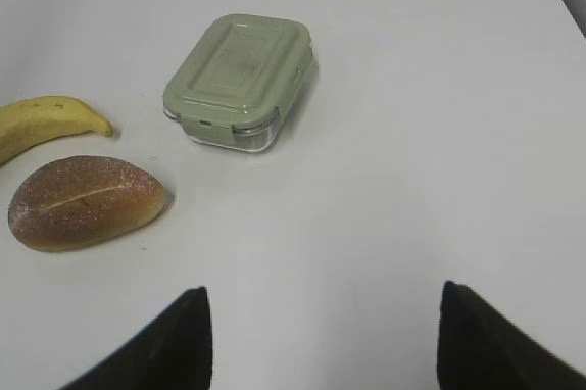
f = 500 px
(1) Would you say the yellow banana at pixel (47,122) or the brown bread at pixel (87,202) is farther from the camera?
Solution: the yellow banana
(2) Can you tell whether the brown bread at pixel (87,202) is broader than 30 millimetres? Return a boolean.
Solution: true
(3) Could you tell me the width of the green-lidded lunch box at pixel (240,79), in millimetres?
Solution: 108 millimetres
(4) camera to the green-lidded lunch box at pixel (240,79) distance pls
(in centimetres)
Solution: 42.5 centimetres
